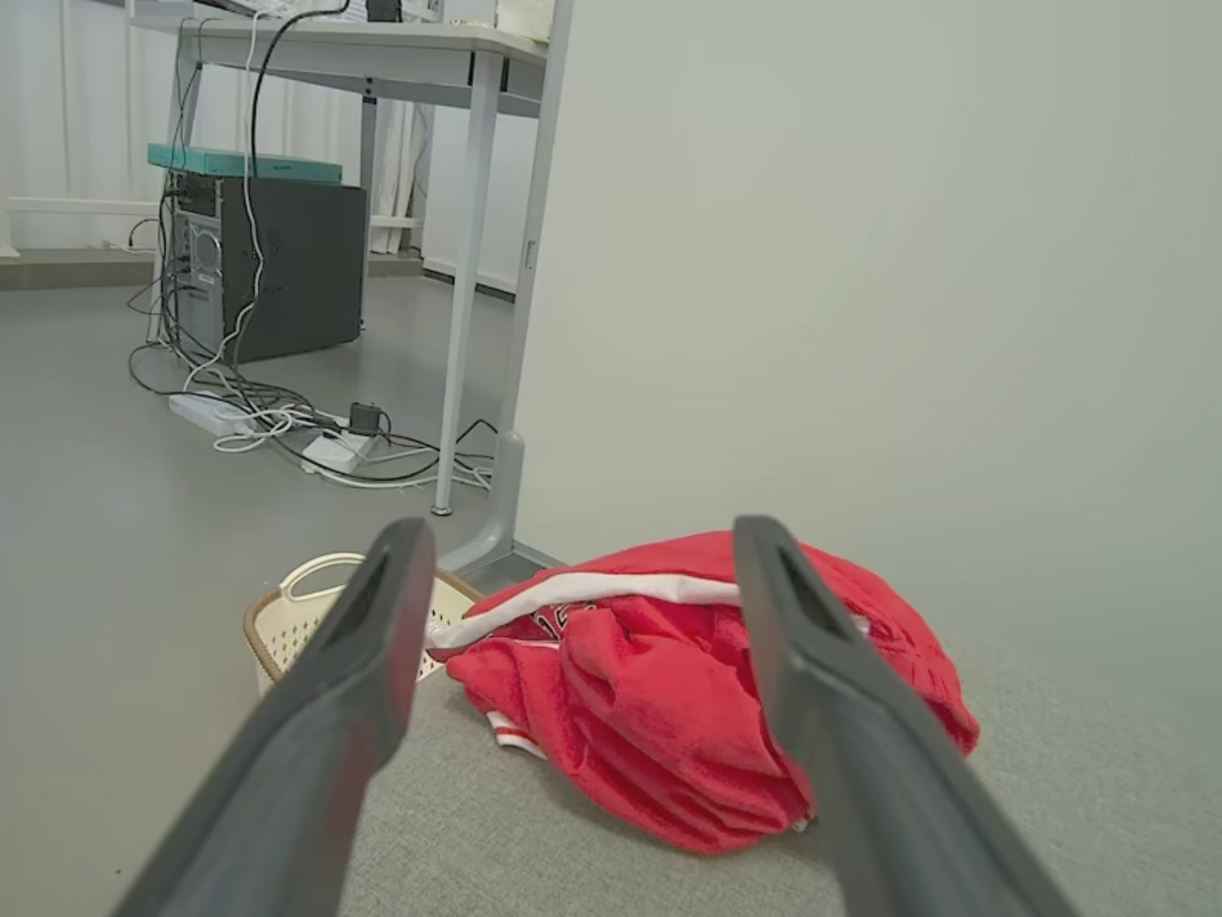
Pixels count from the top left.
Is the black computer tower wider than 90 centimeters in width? no
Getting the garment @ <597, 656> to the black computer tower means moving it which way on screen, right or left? left
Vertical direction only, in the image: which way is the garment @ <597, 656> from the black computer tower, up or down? down
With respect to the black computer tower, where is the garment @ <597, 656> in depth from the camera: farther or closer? closer
